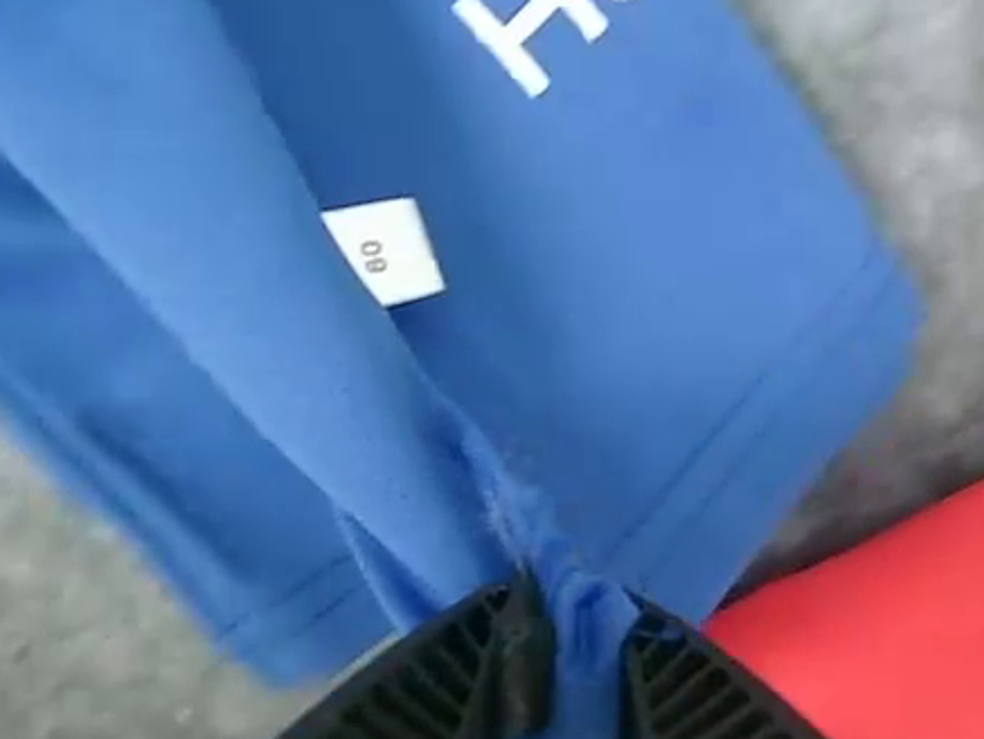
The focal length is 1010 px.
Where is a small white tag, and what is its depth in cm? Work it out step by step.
Pixel: (383, 251)
Endpoints: (367, 204), (401, 302)
Size in the image = sqrt((401 - 367)^2 + (302 - 204)^2) = 104 px
Physical size ≈ 1.8 cm
Distance = focal length * physical size / size in the image = 1010 * 1.8 / 104 = 17.5 cm
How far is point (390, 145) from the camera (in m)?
0.178
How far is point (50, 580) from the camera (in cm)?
20.4
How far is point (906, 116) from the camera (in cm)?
20.0
